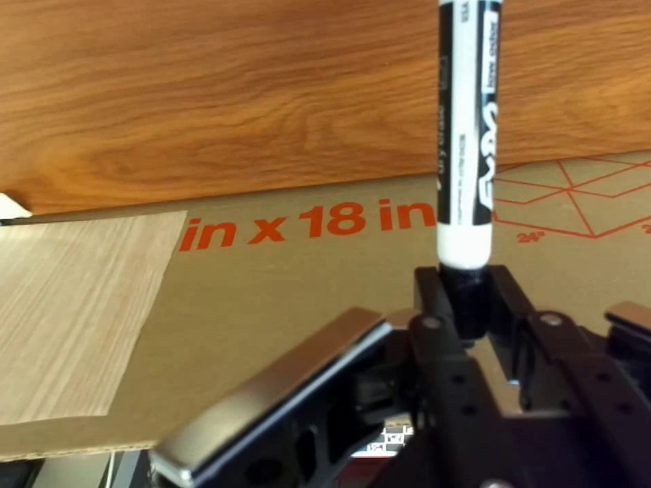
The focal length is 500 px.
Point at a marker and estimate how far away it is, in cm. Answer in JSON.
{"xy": [464, 106], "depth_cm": 14.4}
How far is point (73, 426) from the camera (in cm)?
22.2
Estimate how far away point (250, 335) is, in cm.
24.9
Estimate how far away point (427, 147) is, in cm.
31.1
